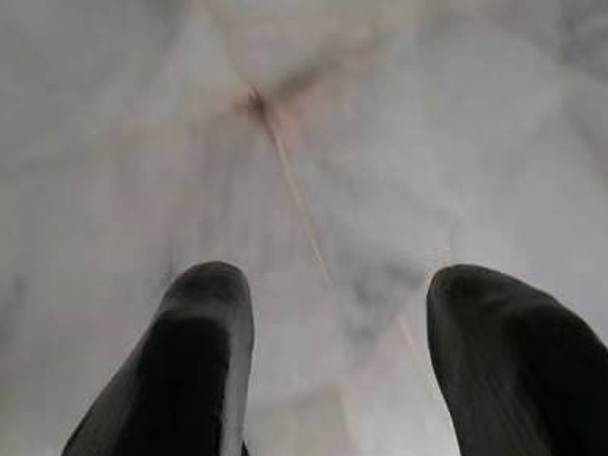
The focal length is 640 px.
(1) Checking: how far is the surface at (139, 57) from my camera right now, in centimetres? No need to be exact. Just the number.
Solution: 72
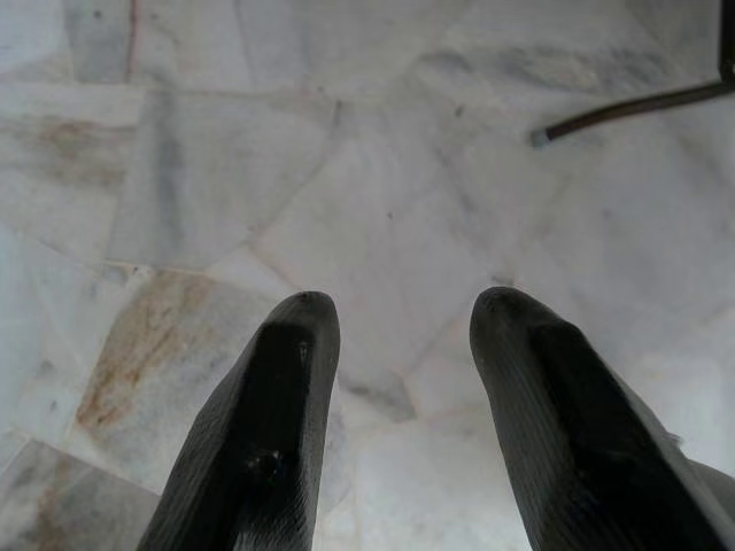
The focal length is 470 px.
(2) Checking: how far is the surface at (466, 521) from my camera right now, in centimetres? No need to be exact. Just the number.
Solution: 62
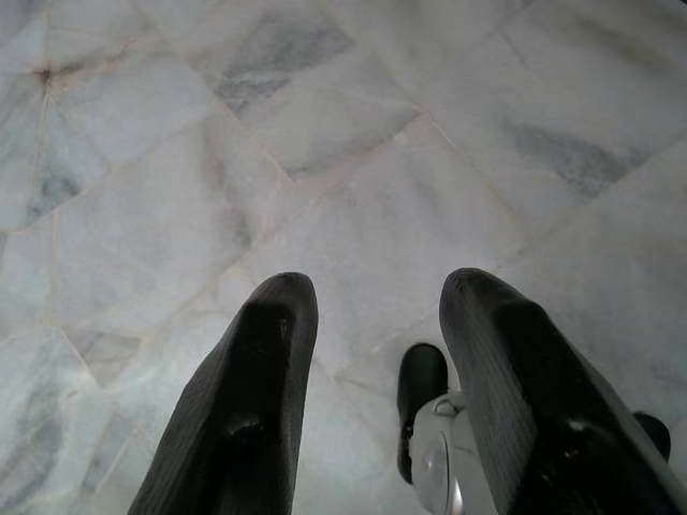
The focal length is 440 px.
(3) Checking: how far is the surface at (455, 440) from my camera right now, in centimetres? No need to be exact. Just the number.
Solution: 32
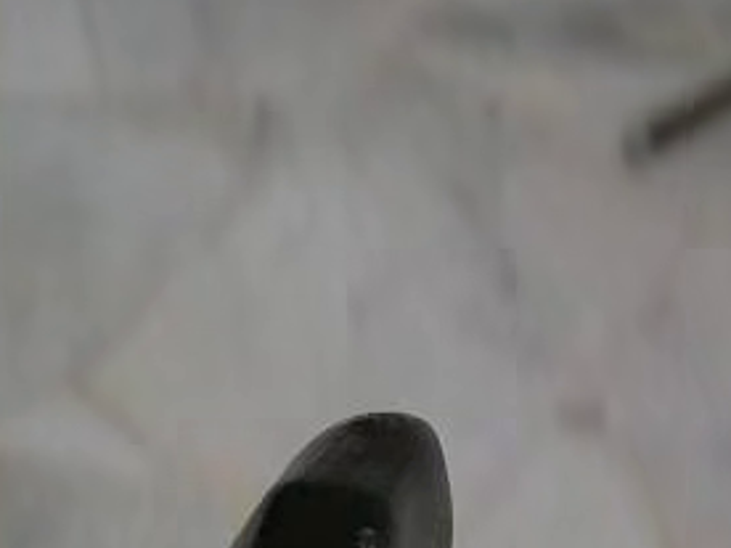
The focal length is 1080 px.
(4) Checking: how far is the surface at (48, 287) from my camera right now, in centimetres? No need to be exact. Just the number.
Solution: 92
